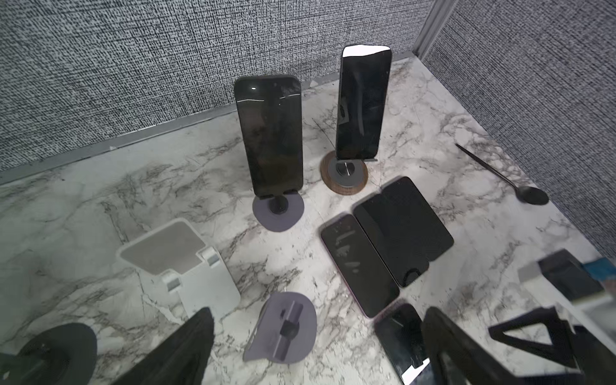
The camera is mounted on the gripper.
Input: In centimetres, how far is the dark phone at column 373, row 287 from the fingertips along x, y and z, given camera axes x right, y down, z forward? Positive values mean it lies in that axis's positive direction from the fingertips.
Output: (8.8, 8.1, 24.3)
